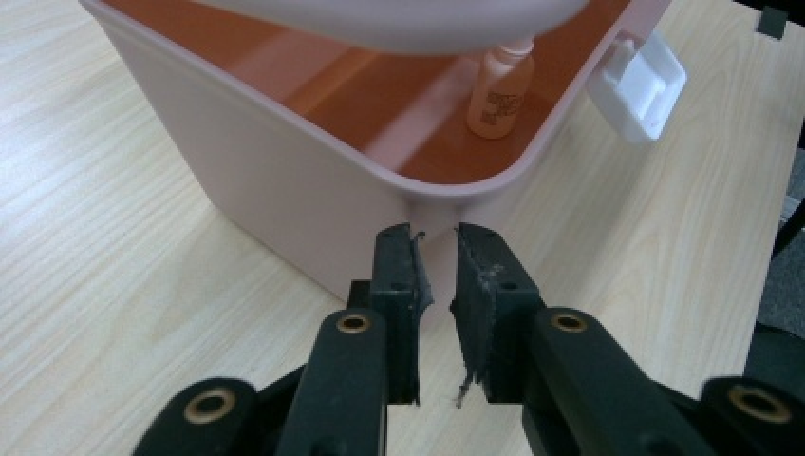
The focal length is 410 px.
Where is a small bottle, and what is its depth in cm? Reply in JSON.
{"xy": [496, 88], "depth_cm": 23.6}
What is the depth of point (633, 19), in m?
0.132
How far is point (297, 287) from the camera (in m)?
0.206
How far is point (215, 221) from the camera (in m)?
0.224
